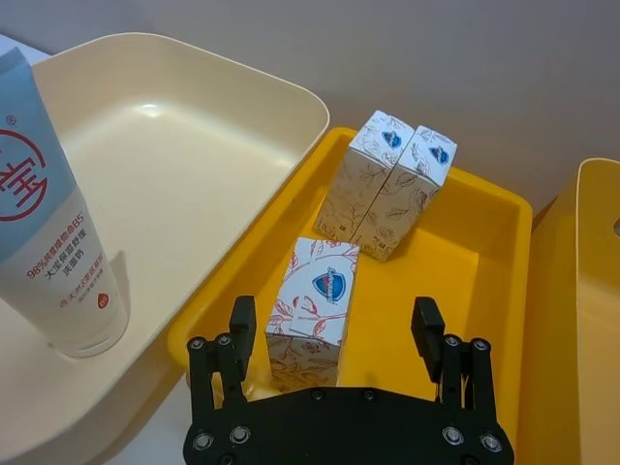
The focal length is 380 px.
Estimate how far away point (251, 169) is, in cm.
38.8
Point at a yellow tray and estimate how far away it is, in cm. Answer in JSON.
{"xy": [463, 257], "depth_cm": 35.1}
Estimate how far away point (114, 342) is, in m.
0.25
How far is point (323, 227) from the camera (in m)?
0.33
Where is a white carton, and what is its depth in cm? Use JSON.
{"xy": [417, 178], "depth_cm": 26.1}
